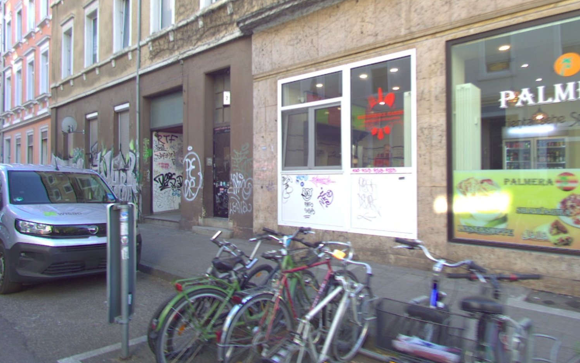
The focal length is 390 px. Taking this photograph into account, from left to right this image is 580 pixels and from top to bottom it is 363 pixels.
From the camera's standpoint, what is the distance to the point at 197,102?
31.3 feet

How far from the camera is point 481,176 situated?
17.0 ft

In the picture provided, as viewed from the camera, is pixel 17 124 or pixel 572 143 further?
pixel 17 124

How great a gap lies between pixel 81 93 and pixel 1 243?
11.1m

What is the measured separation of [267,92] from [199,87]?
100.0 inches

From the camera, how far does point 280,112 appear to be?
7519mm

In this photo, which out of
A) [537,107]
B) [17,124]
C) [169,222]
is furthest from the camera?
[17,124]

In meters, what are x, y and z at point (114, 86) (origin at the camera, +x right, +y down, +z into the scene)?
(-5.88, -3.10, 12.82)

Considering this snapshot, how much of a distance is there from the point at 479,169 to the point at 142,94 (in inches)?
377

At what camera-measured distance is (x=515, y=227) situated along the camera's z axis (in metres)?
4.92

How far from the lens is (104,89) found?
522 inches

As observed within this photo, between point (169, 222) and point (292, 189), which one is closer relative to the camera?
point (292, 189)

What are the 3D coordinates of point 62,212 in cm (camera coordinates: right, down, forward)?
(-315, 41, 535)

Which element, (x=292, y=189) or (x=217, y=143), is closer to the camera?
(x=292, y=189)

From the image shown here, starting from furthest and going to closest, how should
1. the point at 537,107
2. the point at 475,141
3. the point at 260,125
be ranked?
the point at 537,107
the point at 260,125
the point at 475,141

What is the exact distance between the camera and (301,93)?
26.4 feet

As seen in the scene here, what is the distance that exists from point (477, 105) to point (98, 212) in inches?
222

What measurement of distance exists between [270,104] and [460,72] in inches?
140

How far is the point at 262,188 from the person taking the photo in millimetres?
7918

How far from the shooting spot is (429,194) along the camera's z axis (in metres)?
5.58

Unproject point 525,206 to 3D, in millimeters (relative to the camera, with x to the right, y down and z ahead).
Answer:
(2915, 302, 4830)

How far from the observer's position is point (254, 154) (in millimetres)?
8060

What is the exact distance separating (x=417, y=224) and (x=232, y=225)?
4.35 m
